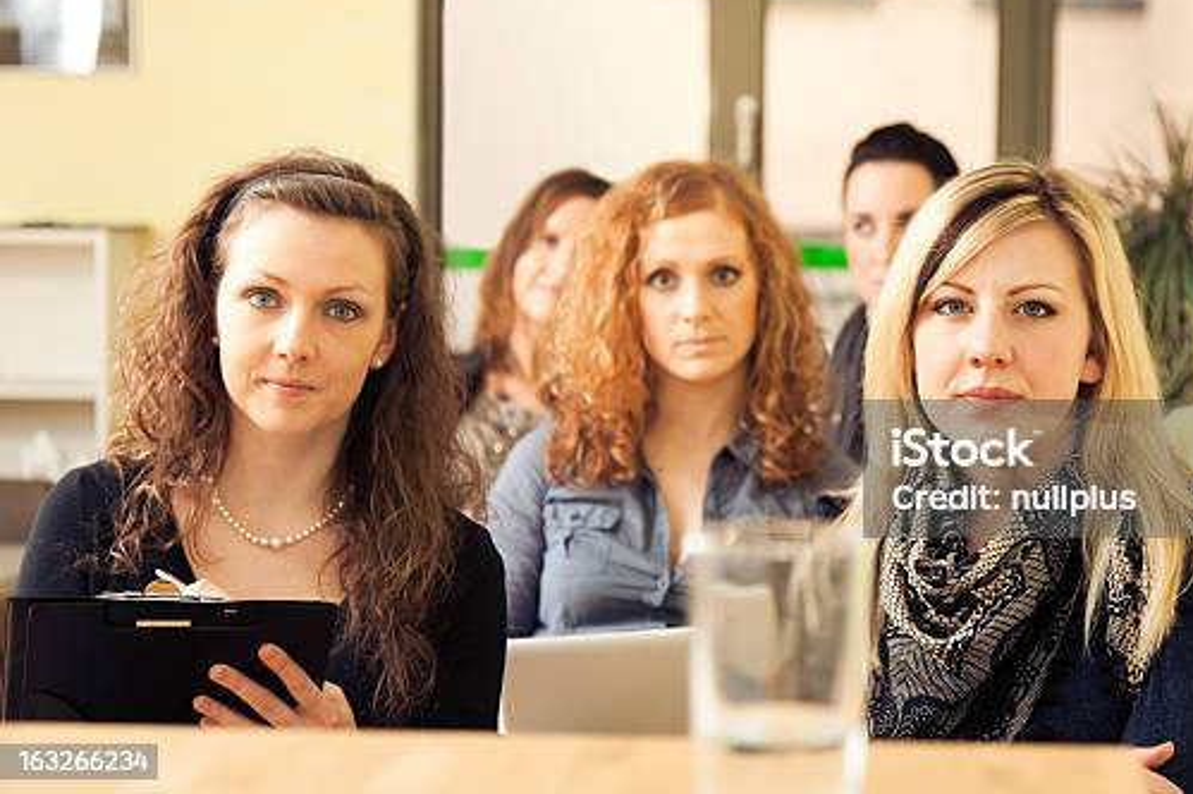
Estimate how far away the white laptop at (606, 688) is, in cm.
256.6
